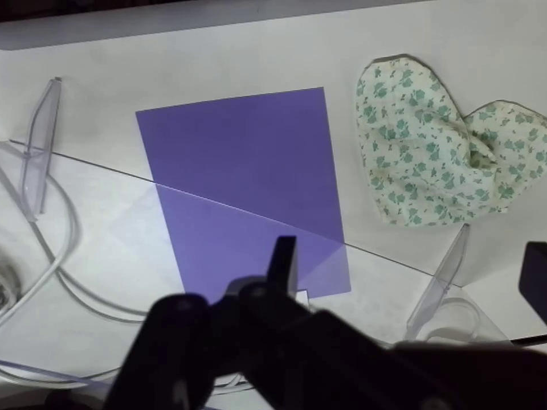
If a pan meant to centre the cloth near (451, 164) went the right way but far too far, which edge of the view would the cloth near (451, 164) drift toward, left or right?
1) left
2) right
1
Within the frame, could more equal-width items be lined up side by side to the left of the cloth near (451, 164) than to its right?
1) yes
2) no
1
